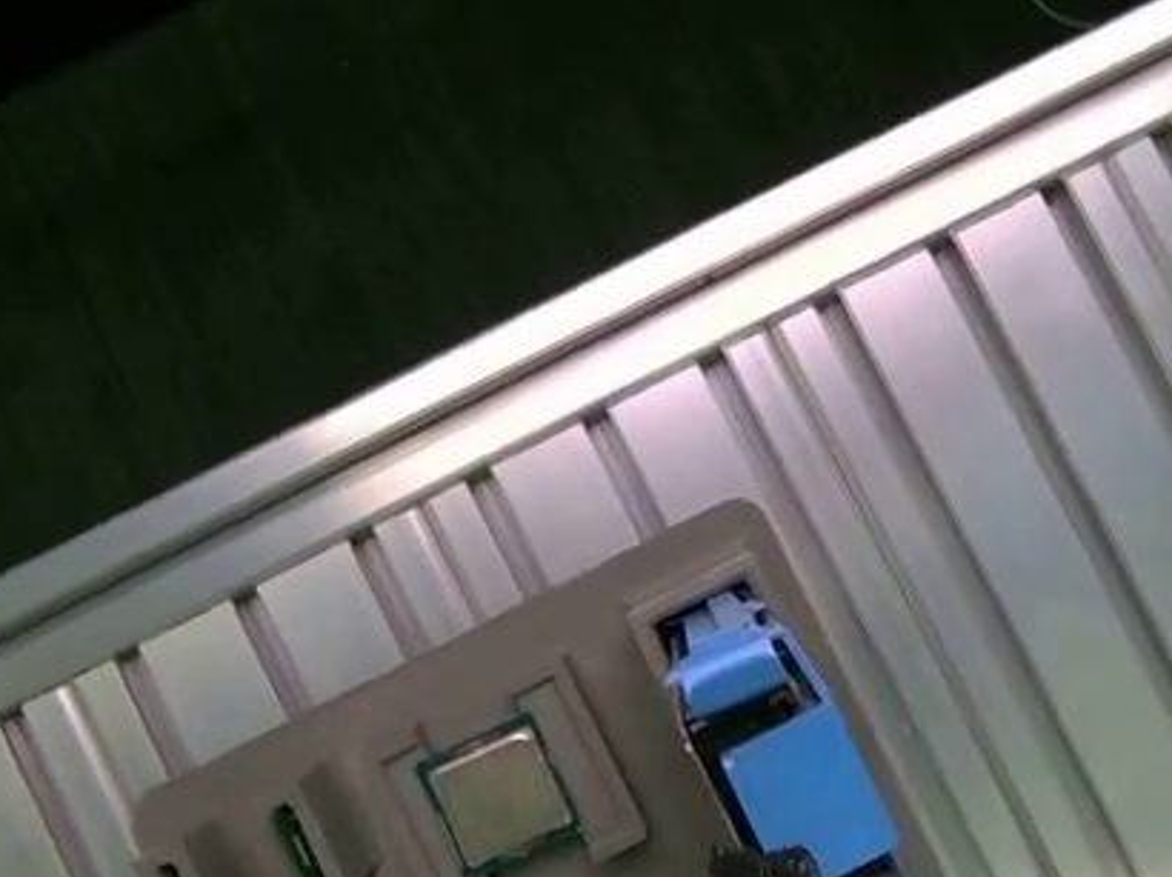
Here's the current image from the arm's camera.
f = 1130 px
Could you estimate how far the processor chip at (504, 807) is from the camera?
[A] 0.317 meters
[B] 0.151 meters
[A]
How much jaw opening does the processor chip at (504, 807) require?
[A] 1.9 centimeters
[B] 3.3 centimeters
[B]
